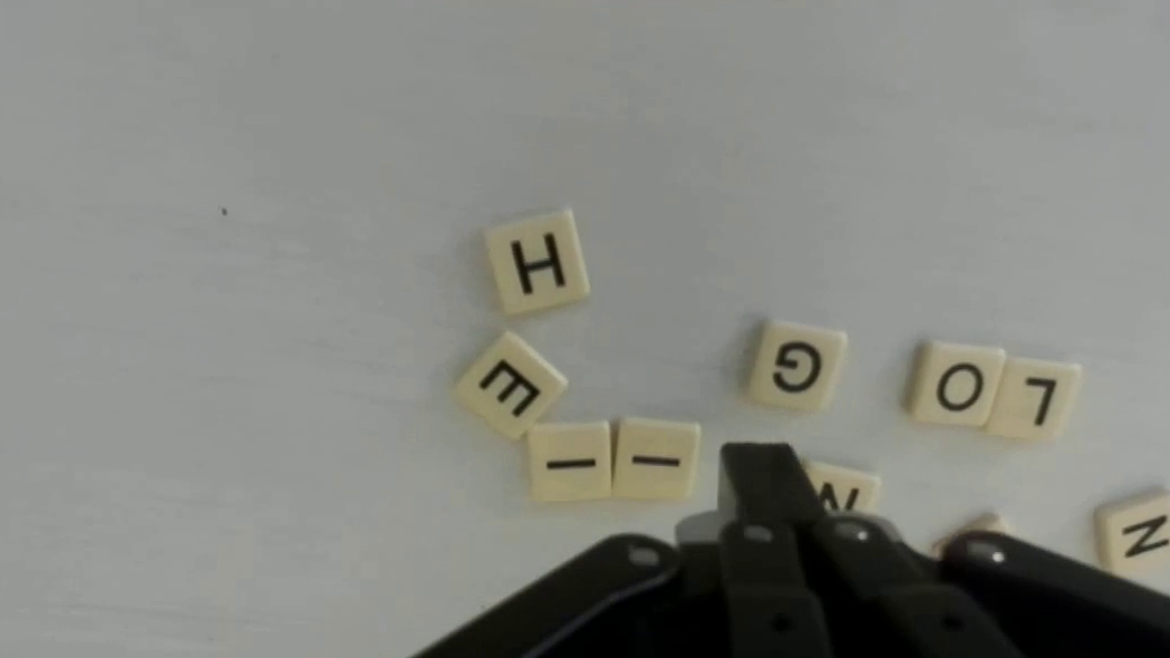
Am I right that the tile at (798, 366) is wider than 1 centimetre?
[A] No
[B] Yes
B
What's the range from the camera to the white tabletop at (175, 570)?
[A] 39.7 centimetres
[B] 19.4 centimetres
B
What distance separates the tile at (798, 366) from the camera?
[A] 8.9 centimetres
[B] 4.3 centimetres
[C] 38.7 centimetres
[D] 18.5 centimetres
D
